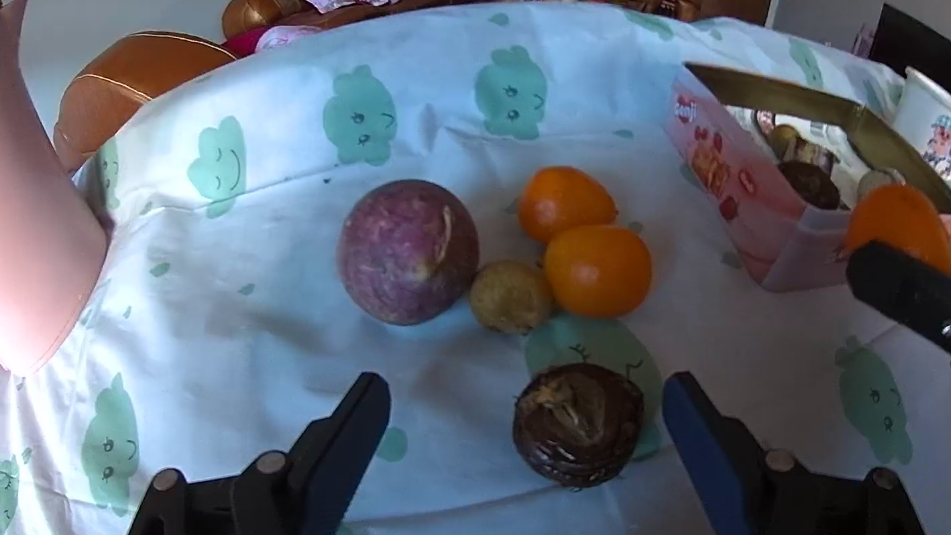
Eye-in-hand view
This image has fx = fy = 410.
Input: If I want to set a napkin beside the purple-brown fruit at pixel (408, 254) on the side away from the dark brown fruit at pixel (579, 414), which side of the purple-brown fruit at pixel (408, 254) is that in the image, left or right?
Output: left
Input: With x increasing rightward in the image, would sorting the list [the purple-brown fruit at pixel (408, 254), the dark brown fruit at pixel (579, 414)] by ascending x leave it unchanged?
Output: yes
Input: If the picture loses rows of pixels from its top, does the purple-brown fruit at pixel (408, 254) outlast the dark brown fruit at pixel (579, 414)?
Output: no
